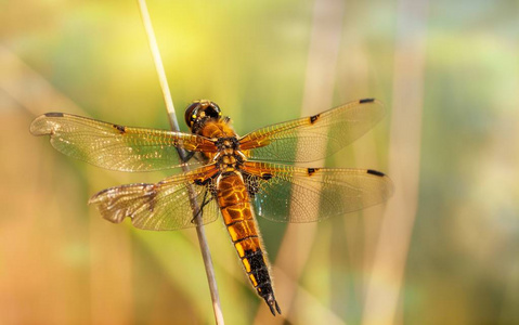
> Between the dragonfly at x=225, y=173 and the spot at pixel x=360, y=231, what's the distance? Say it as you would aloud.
fifty-nine millimetres
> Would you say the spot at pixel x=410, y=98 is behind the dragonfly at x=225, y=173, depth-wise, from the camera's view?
yes
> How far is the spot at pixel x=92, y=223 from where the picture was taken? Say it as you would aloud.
one hundred seventy-six millimetres
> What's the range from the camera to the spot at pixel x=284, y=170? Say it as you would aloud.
one hundred fifty-two millimetres
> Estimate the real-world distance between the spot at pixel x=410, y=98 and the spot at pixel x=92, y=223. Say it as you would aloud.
eighty-nine millimetres
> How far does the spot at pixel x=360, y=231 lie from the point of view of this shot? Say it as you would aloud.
one hundred ninety-three millimetres
